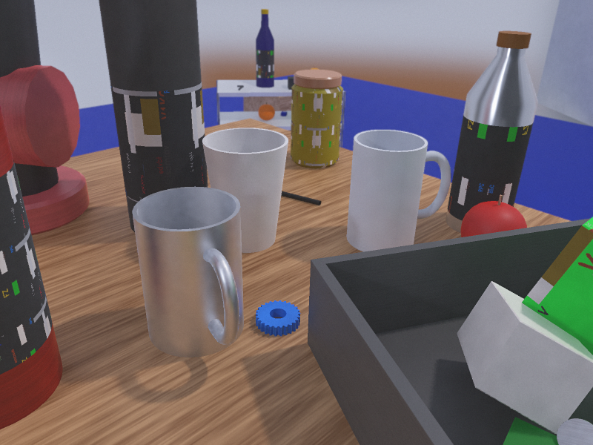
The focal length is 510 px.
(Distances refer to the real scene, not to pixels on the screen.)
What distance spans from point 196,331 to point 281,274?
13.2 centimetres

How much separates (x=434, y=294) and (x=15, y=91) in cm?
42.8

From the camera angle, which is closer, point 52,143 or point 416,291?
point 416,291

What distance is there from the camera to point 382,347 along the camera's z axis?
10.97 inches

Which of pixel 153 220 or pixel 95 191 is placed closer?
pixel 153 220

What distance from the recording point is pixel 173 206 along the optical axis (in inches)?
15.59

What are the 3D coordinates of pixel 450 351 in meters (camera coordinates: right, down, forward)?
(0.117, 0.097, 0.385)

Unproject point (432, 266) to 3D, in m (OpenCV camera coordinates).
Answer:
(0.104, 0.034, 0.389)

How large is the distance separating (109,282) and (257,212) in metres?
0.151

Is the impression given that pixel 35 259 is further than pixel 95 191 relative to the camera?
No

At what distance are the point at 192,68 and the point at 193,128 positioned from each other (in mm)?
58

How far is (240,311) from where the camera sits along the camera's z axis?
393 mm

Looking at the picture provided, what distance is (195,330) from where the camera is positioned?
0.366 metres

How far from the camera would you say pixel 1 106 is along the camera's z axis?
19.06 inches

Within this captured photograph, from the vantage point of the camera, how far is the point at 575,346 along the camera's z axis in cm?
29.2

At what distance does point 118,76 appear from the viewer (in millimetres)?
471

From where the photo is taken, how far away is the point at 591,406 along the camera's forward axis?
13.34 inches
